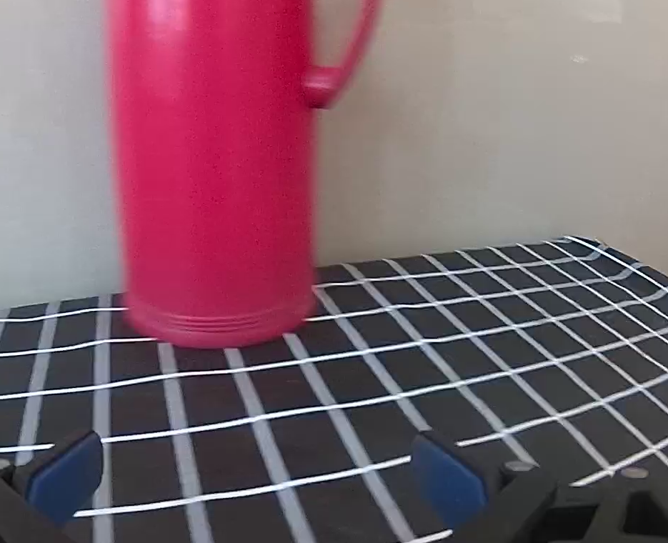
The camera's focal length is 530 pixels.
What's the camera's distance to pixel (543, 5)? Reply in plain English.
In this image, the depth of pixel (543, 5) is roughly 0.464m.
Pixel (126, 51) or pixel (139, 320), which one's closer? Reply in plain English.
In the comparison between pixel (139, 320) and pixel (126, 51), the closer to the camera is pixel (126, 51).
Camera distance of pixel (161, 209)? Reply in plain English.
Pixel (161, 209) appears at a camera distance of 0.299m.
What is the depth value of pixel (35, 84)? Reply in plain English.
Relative to the camera, pixel (35, 84) sits at a depth of 0.328m.
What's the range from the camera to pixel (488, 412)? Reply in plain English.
Measured from the camera, pixel (488, 412) is 0.271m away.
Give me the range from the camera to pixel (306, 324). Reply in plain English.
Measured from the camera, pixel (306, 324) is 0.351m away.
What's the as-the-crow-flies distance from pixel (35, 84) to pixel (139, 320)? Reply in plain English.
The distance of pixel (35, 84) from pixel (139, 320) is about 0.194m.
